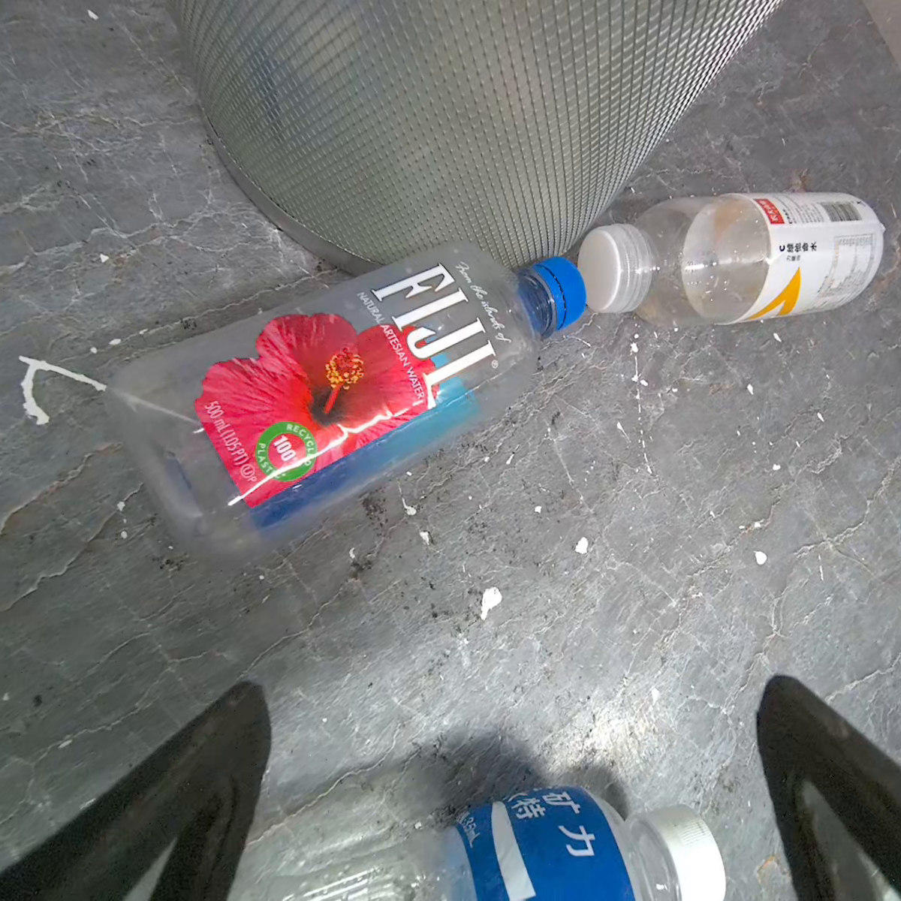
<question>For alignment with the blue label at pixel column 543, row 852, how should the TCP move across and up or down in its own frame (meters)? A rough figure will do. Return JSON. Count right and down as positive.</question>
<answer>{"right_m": 0.01, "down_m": 0.09}</answer>
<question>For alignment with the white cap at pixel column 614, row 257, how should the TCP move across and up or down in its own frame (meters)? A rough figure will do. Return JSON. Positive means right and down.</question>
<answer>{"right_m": 0.05, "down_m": -0.05}</answer>
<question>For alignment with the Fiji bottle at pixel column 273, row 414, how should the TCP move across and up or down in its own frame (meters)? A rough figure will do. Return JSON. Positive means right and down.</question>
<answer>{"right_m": -0.07, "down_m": -0.03}</answer>
